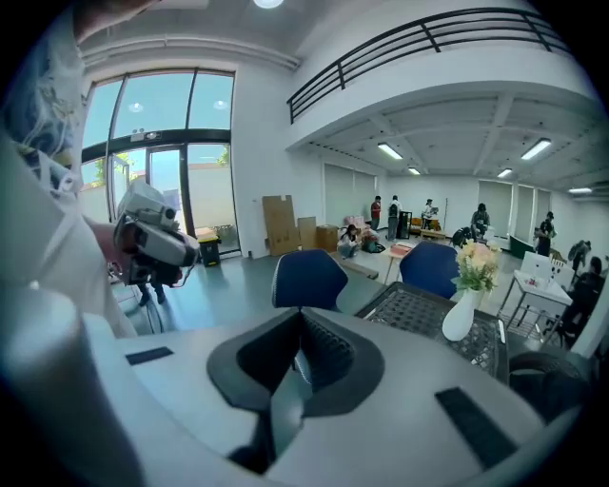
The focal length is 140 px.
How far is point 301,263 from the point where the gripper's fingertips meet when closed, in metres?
0.691

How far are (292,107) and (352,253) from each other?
391.1 cm

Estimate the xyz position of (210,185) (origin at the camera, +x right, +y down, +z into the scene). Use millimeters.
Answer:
(-1919, -1144, 2572)

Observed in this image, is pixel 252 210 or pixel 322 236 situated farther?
pixel 322 236

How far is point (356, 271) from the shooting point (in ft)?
8.121

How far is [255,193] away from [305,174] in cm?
144.5

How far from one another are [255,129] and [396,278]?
4.017 m

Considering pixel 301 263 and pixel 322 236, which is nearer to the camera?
pixel 301 263

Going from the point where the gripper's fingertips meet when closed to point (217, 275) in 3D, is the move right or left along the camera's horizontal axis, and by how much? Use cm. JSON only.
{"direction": "left", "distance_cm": 151.4}

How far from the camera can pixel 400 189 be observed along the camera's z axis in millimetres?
5490

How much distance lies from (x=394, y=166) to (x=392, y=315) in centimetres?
643.3

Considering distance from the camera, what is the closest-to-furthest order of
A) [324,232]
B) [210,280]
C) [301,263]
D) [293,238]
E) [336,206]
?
[301,263] → [210,280] → [293,238] → [324,232] → [336,206]

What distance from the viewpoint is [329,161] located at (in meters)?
3.901

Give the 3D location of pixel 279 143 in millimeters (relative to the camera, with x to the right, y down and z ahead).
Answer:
(-558, -2231, 2917)

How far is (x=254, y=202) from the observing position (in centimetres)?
293.3

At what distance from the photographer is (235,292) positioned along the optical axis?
183.8 cm

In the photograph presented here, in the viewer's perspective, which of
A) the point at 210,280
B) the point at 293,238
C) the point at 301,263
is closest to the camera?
the point at 301,263

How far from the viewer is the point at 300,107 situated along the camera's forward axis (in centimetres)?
253.9

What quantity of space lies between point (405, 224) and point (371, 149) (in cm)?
296.9

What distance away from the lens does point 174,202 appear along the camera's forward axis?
7.328ft

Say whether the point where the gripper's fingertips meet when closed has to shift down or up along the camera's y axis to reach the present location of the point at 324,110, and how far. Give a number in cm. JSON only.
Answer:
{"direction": "up", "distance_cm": 219.4}

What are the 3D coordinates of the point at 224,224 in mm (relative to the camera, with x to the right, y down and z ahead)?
(-1736, -334, 2903)

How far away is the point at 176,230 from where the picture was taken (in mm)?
208

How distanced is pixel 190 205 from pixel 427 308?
11.655 feet

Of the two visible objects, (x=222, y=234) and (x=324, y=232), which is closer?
(x=222, y=234)

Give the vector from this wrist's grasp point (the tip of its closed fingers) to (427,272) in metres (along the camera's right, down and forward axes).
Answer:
(0.873, 0.173, 0.703)

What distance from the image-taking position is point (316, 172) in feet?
12.263
